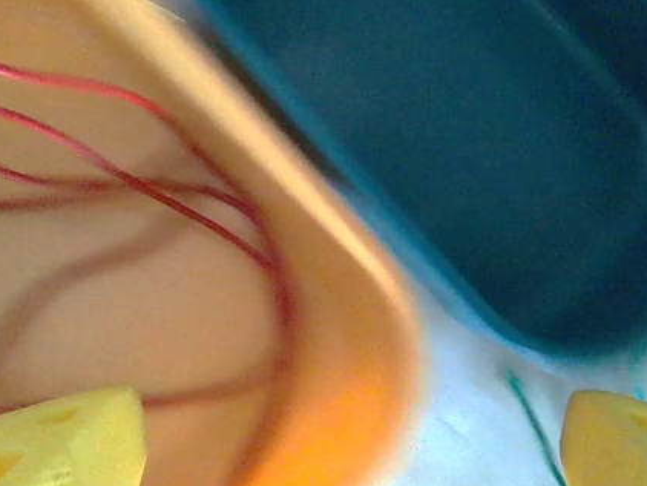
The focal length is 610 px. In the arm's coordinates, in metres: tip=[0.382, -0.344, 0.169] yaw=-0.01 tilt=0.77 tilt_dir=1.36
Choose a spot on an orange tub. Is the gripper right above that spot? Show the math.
Orange tub: at (330, 288)
Where the gripper would land: (281, 397)
Offset right in the image ≈ 0.017 m
Offset up in the image ≈ 0.040 m
Image right, in the arm's axes = (cos(yaw), sin(yaw)) = (cos(-0.01), sin(-0.01)) = (1.000, -0.010)
Image up, in the arm's axes = (-sin(yaw), cos(yaw)) = (0.010, 1.000)
Move = offset right × image right + offset up × image up = 0.017 × (1.000, -0.010) + 0.040 × (0.010, 1.000) = (0.017, 0.040) m
Target = tip + move = (0.382, -0.344) + (0.017, 0.040) = (0.399, -0.304) m
Distance to move = √(0.017² + 0.040²) = 0.043 m
Lined up (within 0.02 m)? 0.043 ≥ 0.02, so no
